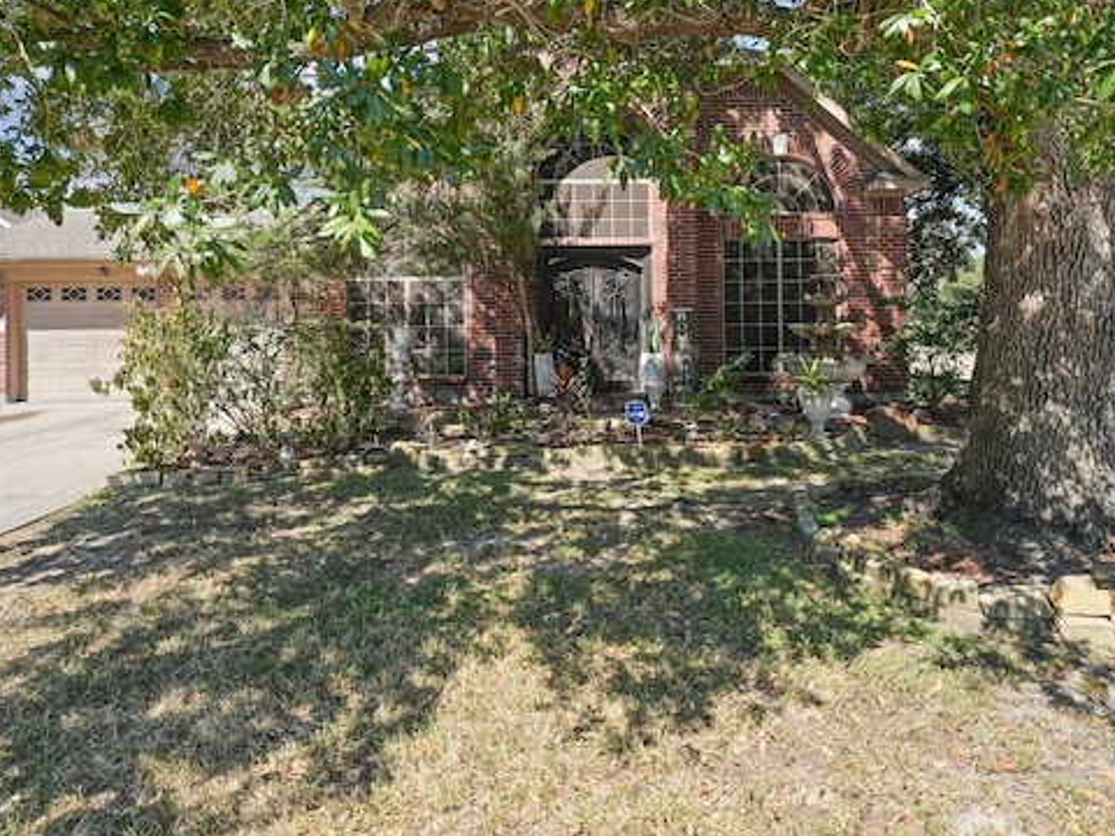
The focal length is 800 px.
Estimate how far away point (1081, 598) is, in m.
4.057
